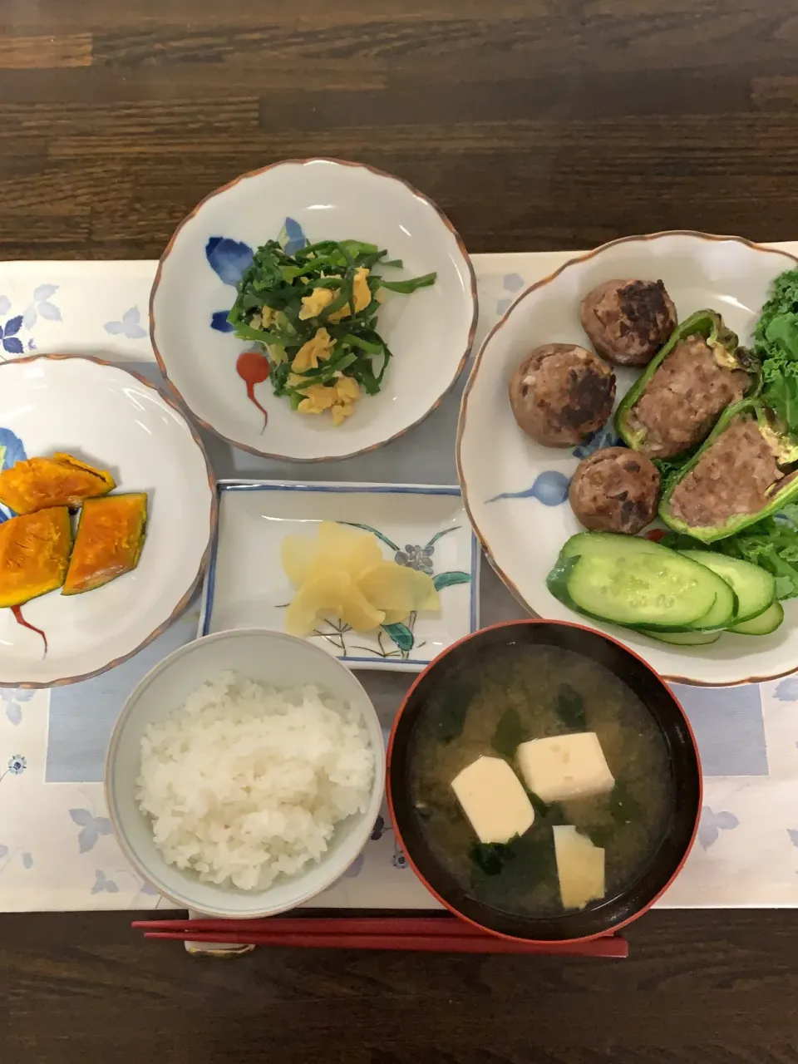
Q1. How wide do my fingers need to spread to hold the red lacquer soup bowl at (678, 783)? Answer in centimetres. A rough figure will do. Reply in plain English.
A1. Width-wise, the red lacquer soup bowl at (678, 783) comes in at 12 centimetres.

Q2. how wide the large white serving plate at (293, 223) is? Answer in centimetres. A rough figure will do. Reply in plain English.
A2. The breadth of the large white serving plate at (293, 223) is about 16 centimetres.

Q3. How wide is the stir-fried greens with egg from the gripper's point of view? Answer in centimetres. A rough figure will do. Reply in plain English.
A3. The stir-fried greens with egg is roughly 10 centimetres across.

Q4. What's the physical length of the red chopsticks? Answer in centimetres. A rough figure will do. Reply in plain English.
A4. At its longest, the red chopsticks measures roughly 21 centimetres.

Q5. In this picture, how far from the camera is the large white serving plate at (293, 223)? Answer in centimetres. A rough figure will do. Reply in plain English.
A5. The large white serving plate at (293, 223) appears at a camera distance of 50 centimetres.

